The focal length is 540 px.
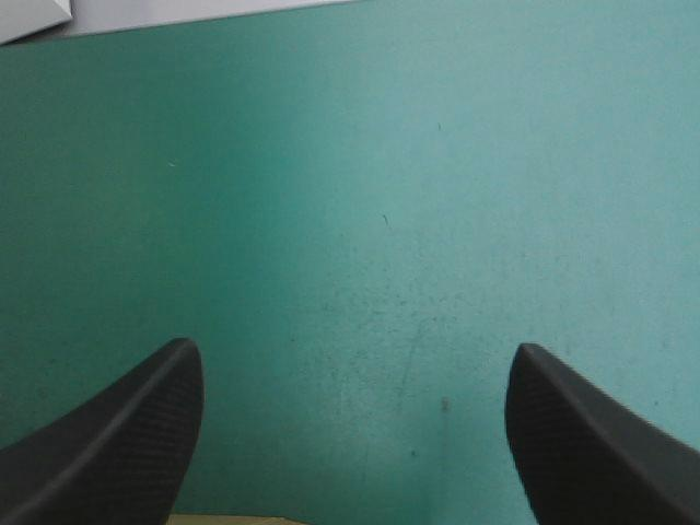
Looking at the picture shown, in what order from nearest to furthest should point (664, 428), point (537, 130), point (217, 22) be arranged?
point (664, 428)
point (537, 130)
point (217, 22)

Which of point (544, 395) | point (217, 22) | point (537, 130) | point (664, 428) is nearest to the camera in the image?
point (544, 395)

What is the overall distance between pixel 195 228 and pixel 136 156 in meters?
0.096

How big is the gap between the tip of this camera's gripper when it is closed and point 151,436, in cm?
4.5

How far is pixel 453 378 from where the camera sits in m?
0.378

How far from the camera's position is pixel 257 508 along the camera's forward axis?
0.375 metres

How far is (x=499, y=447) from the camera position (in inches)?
14.13

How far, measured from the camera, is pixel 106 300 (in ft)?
1.469

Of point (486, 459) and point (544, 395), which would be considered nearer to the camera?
point (544, 395)

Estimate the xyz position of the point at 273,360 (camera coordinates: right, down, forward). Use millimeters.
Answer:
(-56, 93, 406)

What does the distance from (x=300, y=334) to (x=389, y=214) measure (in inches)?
4.57

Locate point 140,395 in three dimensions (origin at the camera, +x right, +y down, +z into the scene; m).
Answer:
(-0.035, 0.027, 0.092)

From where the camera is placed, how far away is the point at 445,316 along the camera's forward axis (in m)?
0.393

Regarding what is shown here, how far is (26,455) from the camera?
74 mm

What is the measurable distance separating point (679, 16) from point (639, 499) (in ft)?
1.575

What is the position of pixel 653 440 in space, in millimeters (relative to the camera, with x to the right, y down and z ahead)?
(46, 31, 82)

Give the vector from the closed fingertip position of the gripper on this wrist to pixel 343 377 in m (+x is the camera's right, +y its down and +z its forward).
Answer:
(-0.005, 0.070, 0.270)

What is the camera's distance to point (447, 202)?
0.422 m

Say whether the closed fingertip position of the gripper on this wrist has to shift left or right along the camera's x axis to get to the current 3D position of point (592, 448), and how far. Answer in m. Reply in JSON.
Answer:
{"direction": "right", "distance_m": 0.037}

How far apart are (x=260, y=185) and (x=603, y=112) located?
0.915 feet

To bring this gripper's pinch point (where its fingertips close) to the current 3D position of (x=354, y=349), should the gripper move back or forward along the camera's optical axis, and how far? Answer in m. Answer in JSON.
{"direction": "forward", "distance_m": 0.275}

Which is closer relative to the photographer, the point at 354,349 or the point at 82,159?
the point at 354,349

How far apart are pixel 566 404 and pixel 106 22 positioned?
1.946 feet

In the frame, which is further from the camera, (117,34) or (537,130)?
(117,34)

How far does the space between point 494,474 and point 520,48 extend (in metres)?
0.330

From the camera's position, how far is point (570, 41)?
0.447 metres

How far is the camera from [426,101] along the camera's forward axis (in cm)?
45.3
